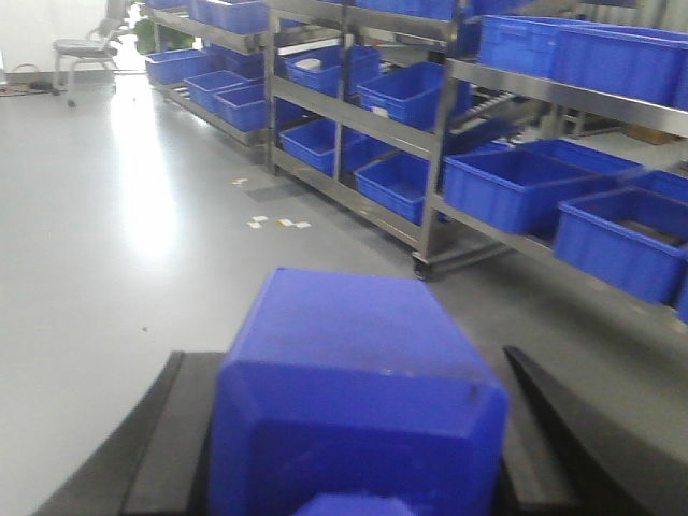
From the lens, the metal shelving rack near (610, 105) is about 1383 mm away.
